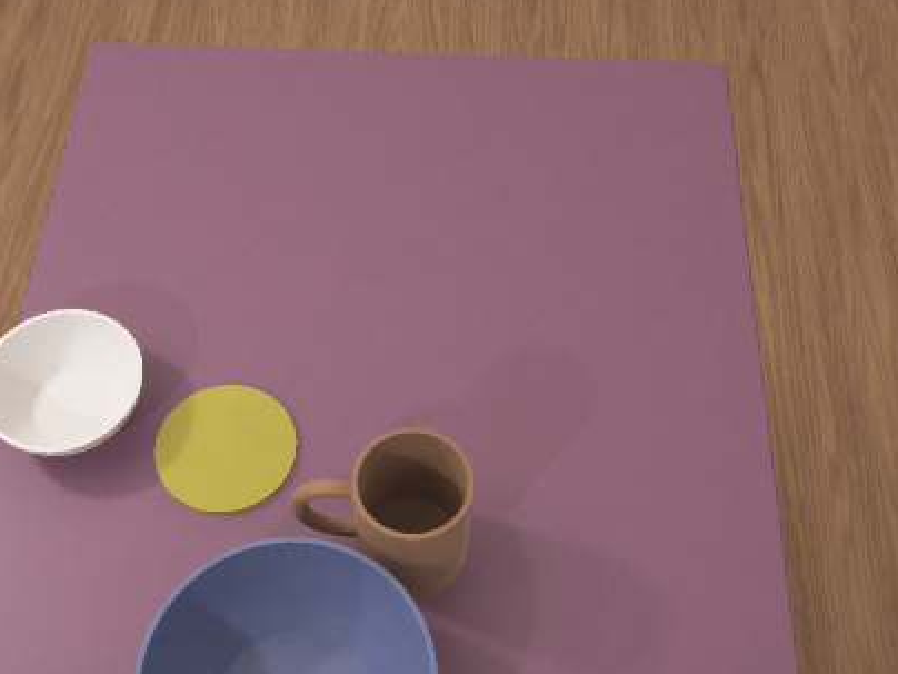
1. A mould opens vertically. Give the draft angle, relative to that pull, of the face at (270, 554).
About 7 deg.
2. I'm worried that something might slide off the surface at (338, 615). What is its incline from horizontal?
About 48 deg.
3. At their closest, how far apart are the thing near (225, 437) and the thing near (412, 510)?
About 44 mm.
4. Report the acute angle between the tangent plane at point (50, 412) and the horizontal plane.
About 0 deg.
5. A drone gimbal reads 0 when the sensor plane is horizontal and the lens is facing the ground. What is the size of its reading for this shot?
About 32 deg.
